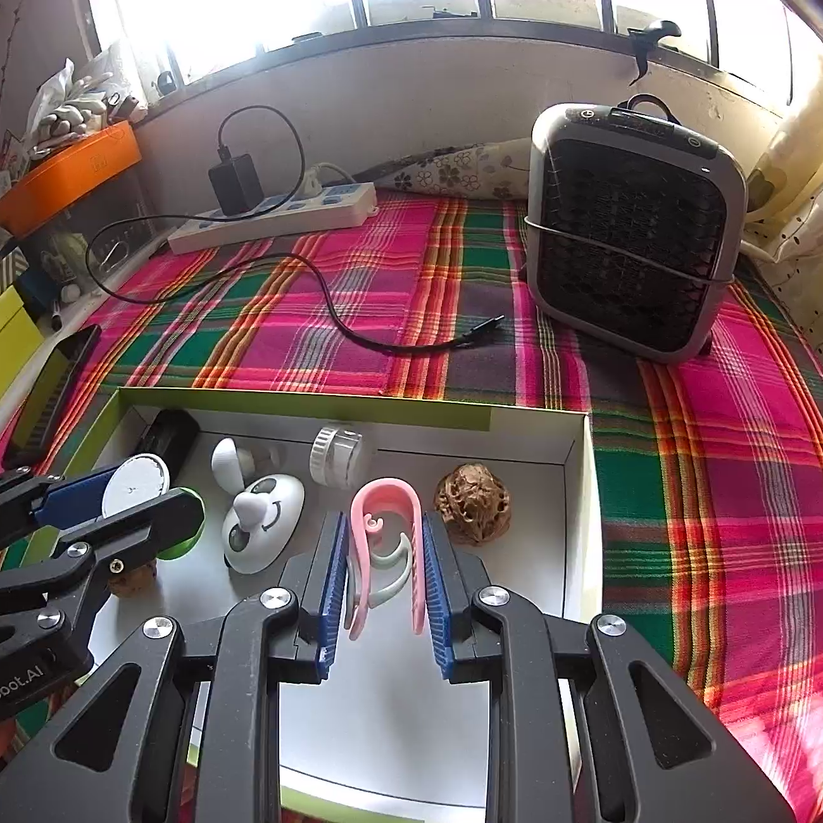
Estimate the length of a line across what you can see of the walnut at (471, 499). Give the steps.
Actual size ≈ 2.9 cm
Edge pixels: (454, 468), (493, 540)
Size in pixels = √((493 − 454)² + (540 − 468)²) = 82 px
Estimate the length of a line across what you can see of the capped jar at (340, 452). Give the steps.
Actual size ≈ 2.4 cm
Edge pixels: (331, 488), (346, 429)
Size in pixels = √((346 − 331)² + (488 − 429)²) = 61 px
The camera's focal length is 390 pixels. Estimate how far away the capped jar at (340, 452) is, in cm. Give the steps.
Depth = focal length × actual size / size in pixels = 390 × 2.4 / 61 = 15.3 cm
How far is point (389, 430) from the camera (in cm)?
15.9
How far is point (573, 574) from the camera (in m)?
0.117
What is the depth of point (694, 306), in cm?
13.8
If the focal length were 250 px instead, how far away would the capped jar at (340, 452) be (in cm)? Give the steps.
Depth = focal length × actual size / size in pixels = 250 × 2.4 / 61 = 9.8 cm
